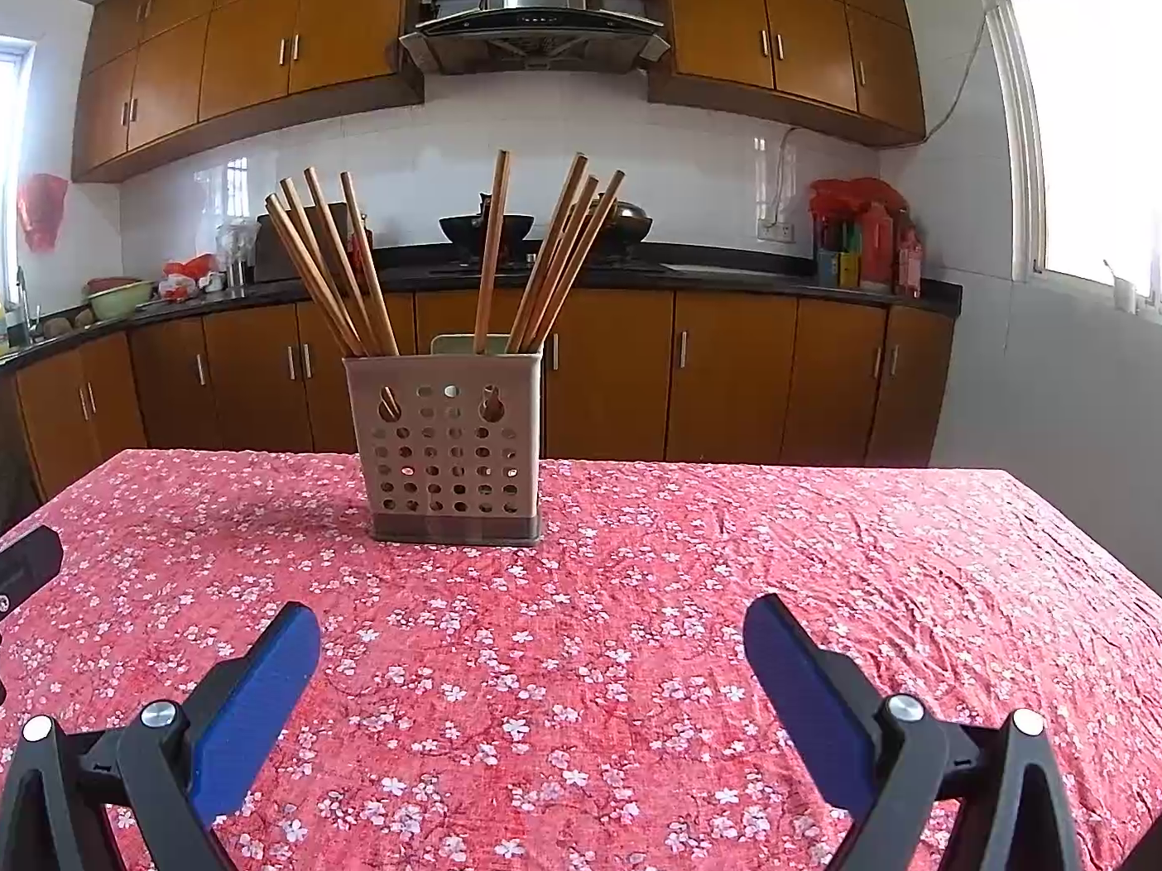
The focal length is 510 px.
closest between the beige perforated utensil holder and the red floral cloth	the red floral cloth
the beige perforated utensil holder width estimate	126 millimetres
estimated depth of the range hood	1151 millimetres
